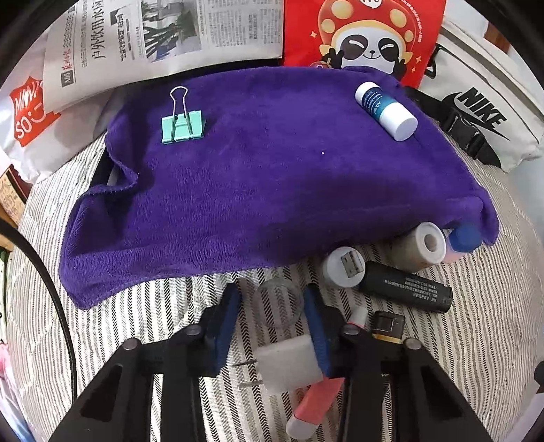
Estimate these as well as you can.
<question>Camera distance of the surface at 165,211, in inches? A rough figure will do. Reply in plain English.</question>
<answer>Relative to the camera, the surface at 165,211 sits at a depth of 6 in.</answer>
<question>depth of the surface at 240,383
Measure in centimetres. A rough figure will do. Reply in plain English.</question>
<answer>The estimated depth of the surface at 240,383 from the camera is 10 cm.</answer>
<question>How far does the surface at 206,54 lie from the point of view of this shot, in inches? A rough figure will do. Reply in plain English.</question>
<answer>The surface at 206,54 has a depth from the camera of 7 in.</answer>
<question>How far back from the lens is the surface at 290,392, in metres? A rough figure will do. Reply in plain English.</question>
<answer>Measured from the camera, the surface at 290,392 is 0.09 m away.</answer>
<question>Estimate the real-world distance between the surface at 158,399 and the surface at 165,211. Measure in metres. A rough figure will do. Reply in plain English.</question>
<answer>Between the surface at 158,399 and the surface at 165,211, the distance is 0.13 m.</answer>
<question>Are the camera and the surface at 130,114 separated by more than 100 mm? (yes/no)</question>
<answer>Yes</answer>
